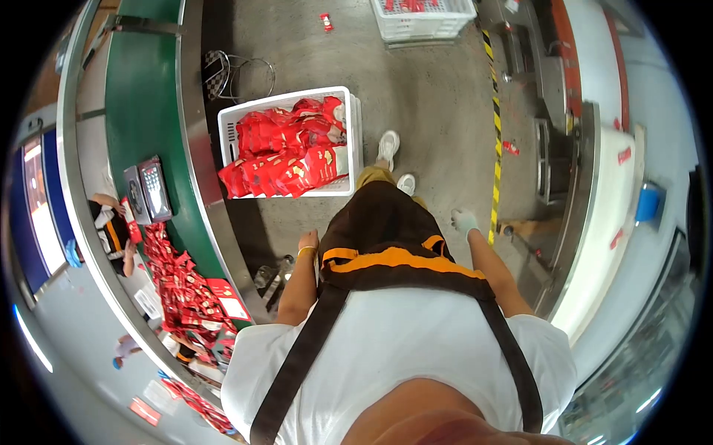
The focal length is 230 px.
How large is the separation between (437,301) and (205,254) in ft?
3.689

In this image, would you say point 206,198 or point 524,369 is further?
point 206,198

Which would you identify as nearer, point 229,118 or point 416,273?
point 416,273

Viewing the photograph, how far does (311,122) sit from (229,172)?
469mm

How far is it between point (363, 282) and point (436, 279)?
87 millimetres

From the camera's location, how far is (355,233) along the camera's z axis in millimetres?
549

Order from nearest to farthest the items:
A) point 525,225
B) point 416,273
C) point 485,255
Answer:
point 416,273, point 485,255, point 525,225

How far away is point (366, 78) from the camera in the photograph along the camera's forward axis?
108.0cm

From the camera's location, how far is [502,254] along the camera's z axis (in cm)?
143.6

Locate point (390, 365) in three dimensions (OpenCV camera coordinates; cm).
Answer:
(3.1, 12.6, 17.2)

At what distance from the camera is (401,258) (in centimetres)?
29.0

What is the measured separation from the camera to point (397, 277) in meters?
0.261

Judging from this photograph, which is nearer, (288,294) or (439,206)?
(288,294)

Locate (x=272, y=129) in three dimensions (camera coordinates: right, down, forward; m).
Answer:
(-0.430, -0.483, 1.061)

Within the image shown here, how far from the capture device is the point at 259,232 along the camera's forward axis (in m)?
1.473

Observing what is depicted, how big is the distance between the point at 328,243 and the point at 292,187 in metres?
0.538

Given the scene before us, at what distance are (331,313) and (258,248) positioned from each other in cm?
139.1

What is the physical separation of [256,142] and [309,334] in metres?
1.147

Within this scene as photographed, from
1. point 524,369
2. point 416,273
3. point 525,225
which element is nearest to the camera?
point 524,369

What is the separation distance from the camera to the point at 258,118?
1.030 metres

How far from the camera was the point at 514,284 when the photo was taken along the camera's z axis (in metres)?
0.356

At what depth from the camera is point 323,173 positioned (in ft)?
3.321

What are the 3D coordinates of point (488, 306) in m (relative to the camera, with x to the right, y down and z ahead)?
(0.154, 0.097, 0.217)
